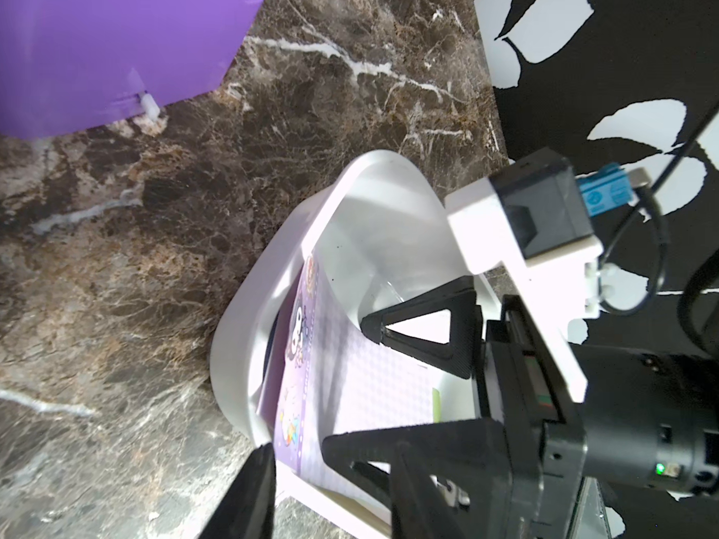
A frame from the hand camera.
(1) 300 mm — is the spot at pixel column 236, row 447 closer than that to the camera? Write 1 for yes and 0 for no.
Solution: 1
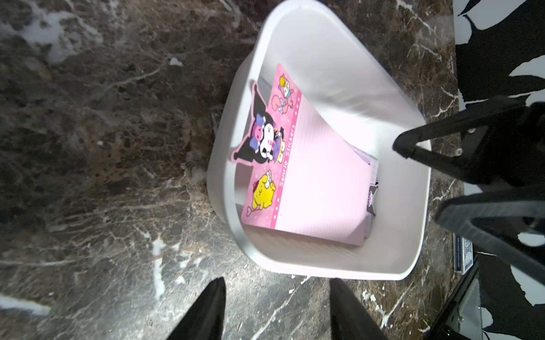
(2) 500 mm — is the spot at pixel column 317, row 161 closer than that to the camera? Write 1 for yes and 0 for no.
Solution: 1
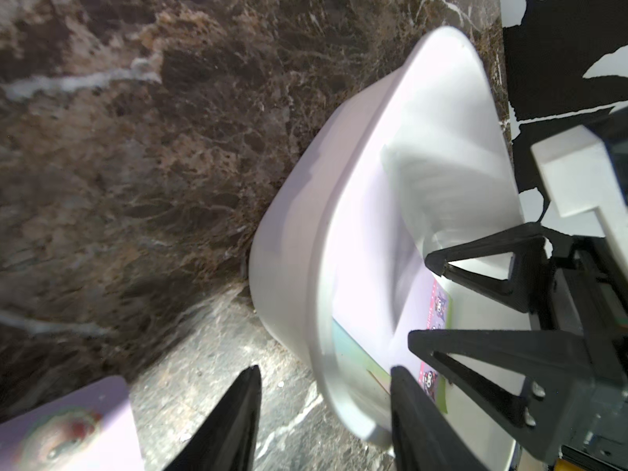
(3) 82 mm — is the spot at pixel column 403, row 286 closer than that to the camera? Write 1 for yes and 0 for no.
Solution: 0
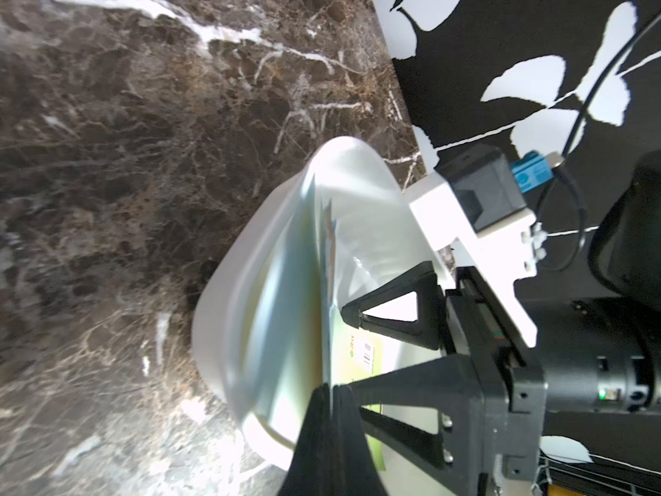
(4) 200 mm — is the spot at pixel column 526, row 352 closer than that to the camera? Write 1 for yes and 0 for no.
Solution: 1
